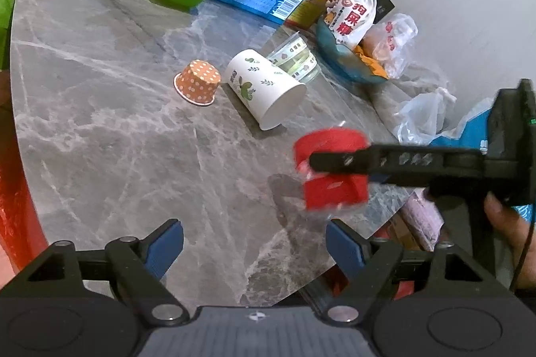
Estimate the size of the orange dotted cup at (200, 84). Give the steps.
Physical size ≈ 4.4 cm
Endpoints: (184, 68), (214, 98)
Size in pixels = √((214 - 184)² + (98 - 68)²) = 42 px
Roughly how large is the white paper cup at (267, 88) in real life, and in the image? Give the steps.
Physical size ≈ 9.4 cm
Endpoints: (238, 53), (290, 115)
Size in pixels = √((290 - 238)² + (115 - 53)²) = 81 px
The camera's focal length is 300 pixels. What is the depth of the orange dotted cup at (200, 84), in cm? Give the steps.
Distance from the camera = focal length · physical size / size in pixels = 300 · 4.4 / 42 = 31.4 cm
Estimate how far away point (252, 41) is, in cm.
50.4
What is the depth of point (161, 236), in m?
0.114
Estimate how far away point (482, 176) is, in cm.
15.0
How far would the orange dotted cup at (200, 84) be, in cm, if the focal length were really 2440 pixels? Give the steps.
Distance from the camera = focal length · physical size / size in pixels = 2440 · 4.4 / 42 = 255.6 cm
